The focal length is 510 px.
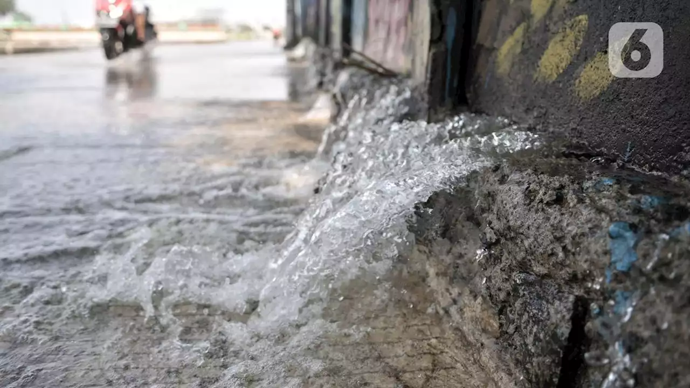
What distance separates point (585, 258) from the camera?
0.98 m

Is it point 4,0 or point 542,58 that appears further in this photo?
point 4,0

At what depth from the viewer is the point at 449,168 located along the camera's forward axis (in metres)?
1.65

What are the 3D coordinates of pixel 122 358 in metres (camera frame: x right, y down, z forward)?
(-0.59, 0.44, 1.37)

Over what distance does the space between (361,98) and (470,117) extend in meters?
1.30

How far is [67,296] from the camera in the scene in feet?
5.48

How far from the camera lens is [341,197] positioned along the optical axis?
205 centimetres

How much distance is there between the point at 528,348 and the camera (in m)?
1.11

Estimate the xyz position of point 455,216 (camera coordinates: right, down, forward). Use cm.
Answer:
(34, 7, 158)

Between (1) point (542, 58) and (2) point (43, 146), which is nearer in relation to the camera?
(1) point (542, 58)

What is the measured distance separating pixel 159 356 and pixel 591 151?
4.37 ft

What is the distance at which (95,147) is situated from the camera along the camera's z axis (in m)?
3.46

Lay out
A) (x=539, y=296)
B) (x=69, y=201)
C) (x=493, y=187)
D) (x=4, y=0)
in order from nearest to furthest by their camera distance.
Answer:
(x=539, y=296), (x=493, y=187), (x=69, y=201), (x=4, y=0)

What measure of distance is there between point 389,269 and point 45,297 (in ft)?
3.66

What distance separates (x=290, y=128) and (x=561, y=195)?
129 inches

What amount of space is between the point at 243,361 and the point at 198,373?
117 mm

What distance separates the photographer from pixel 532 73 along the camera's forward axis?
186 cm

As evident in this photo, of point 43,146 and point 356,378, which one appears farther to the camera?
point 43,146

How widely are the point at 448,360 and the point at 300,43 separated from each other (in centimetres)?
1152

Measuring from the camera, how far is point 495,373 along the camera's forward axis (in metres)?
1.24

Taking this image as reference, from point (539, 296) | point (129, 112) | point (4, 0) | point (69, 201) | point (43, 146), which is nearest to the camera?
point (539, 296)

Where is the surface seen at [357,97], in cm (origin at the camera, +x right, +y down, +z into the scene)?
(8, -65, 347)

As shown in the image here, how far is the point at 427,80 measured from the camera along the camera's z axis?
7.84 ft
